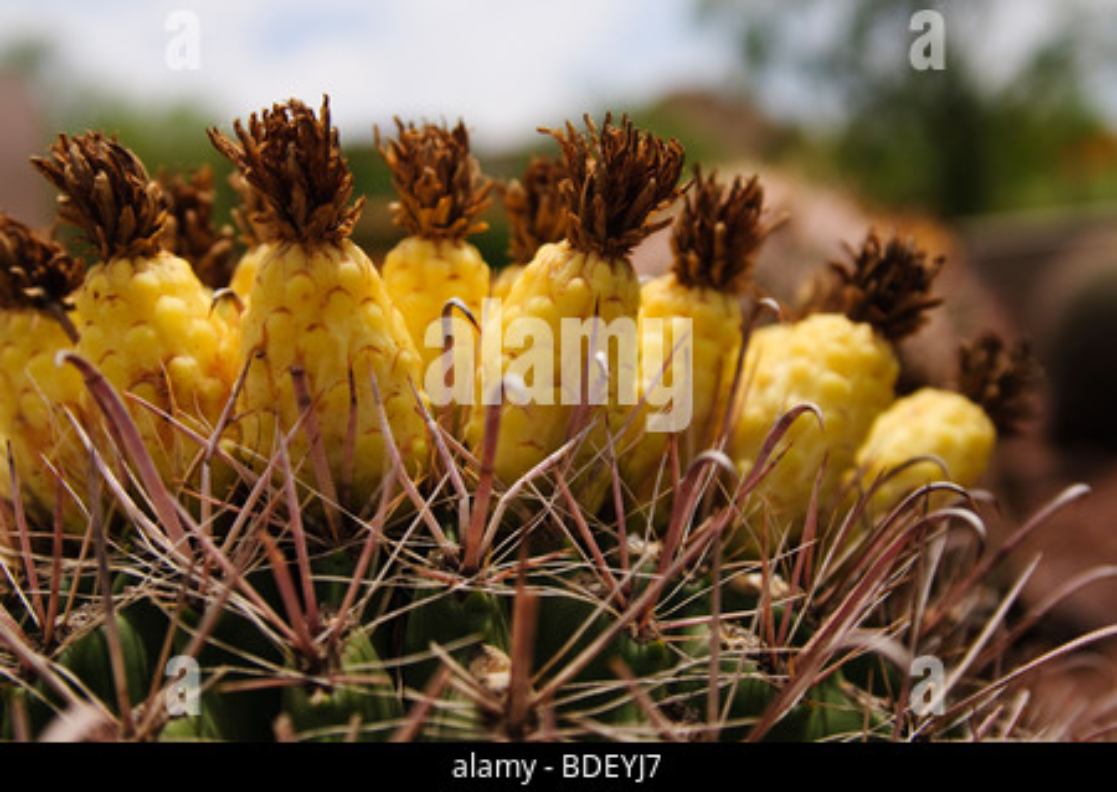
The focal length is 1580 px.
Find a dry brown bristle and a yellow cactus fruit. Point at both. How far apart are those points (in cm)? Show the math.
Dry brown bristle: at (294, 172), depth ≈ 21.5 cm
Yellow cactus fruit: at (318, 314), depth ≈ 22.0 cm
Difference across the image ≈ 1.9 cm
Depth difference = 22.0 - 21.5 = 0.5 cm
Distance = √(difference across the image² + depth difference²) = √(1.9² + 0.5²) = 2.0 cm
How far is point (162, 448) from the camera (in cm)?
22.9
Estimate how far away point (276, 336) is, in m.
0.220
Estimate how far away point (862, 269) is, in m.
0.267
